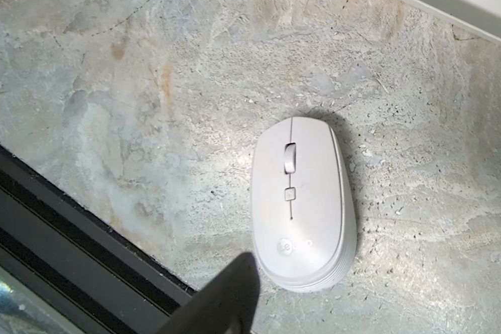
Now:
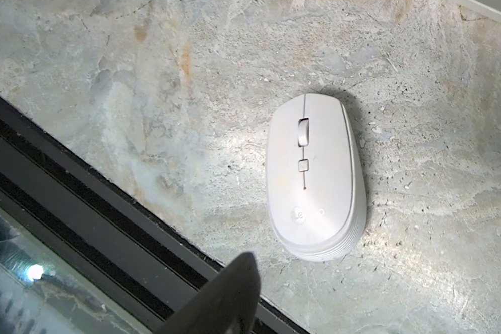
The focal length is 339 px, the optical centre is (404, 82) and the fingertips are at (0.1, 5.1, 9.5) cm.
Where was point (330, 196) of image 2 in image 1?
[318, 226]
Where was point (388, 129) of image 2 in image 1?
[379, 152]
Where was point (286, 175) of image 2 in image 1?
[272, 202]
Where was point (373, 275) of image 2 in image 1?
[363, 305]
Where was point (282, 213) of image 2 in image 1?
[268, 243]
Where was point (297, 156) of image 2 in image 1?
[284, 184]
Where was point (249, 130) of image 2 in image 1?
[233, 154]
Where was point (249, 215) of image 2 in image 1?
[233, 243]
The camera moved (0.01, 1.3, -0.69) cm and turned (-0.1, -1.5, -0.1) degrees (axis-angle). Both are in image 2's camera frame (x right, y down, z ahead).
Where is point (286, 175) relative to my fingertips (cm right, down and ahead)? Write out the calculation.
Match in image 1: (272, 202)
Lens distortion: small
Corrected for the turn = (272, 202) rotated by (0.1, 1.5, 0.1) degrees = (282, 200)
Shift in y = 200 − 175 = 25 px
Pixels from centre = 200 − 82 = 118 px
Depth = (focal length × move down − pixels from centre × move ahead) / shift = (339 × 1.3 − 118 × (-0.69)) / 25 = (440.7 − (-81.42)) / 25 = 522.12 / 25 = 20.9 cm
Right of the camera ≈ -7.3 cm
Down from the camera ≈ 5.3 cm
Offset = (right, down, depth) − fingertips = (-7.3, 5.3, 20.9) − (0.1, 5.1, 9.5) = (-7.4, 0.2, 11.4) cm
Would the fingertips close on that exact spot? no
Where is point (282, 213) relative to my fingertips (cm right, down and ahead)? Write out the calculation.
Match in image 1: (268, 243)
Lens distortion: small
Corrected for the turn = (268, 243) rotated by (0.1, 1.5, 0.1) degrees = (278, 240)
Shift in y = 240 − 213 = 27 px
Pixels from centre = 240 − 82 = 158 px
Depth = (focal length × move down − pixels from centre × move ahead) / shift = (339 × 1.3 − 158 × (-0.69)) / 27 = (440.7 − (-109.02)) / 27 = 549.72 / 27 = 20.4 cm
Right of the camera ≈ -7.4 cm
Down from the camera ≈ 7.4 cm
Offset = (right, down, depth) − fingertips = (-7.4, 7.4, 20.4) − (0.1, 5.1, 9.5) = (-7.5, 2.3, 10.9) cm
Would the fingertips close on that exact spot? no
